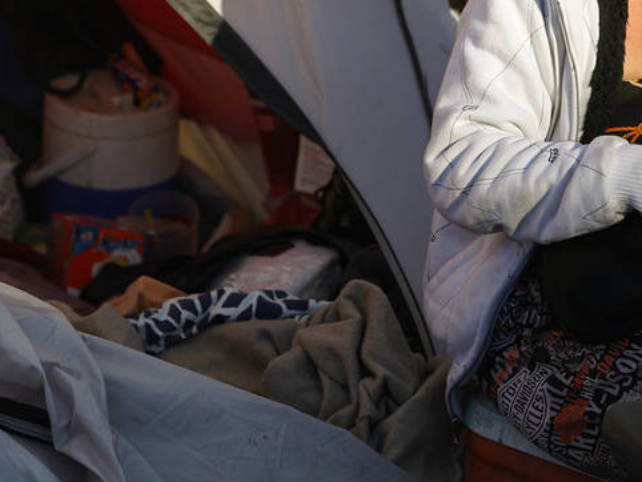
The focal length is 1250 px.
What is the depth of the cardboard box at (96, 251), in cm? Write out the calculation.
Endpoints: (49, 253), (144, 253)
Real size ≈ 20.2 cm
Size in the image = 144 - 49 = 95 px
Distance from the camera = focal length × real size / size in the image = 1250 × 20.2 / 95 = 265.8 cm
